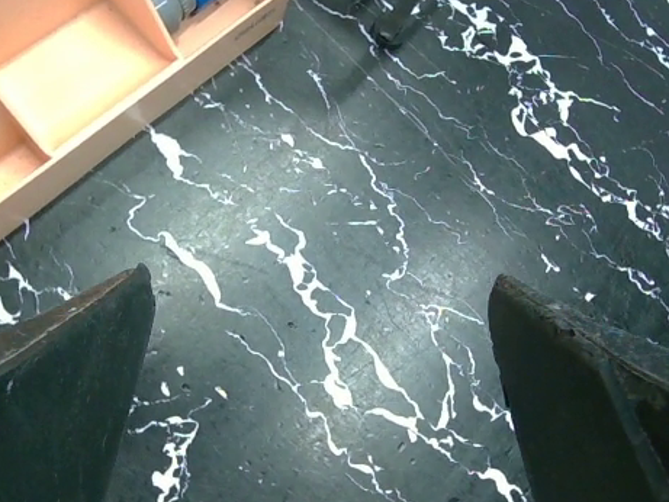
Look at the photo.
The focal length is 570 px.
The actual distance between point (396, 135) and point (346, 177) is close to 4.5 centimetres.
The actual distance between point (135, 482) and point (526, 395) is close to 22.8 centimetres.
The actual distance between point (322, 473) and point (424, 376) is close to 7.8 centimetres.
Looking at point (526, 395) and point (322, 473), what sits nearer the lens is point (526, 395).
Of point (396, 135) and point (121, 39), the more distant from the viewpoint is point (396, 135).
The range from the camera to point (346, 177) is 34.0 centimetres.
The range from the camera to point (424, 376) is 33.3 centimetres.
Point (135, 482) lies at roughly 28.4 centimetres from the camera.
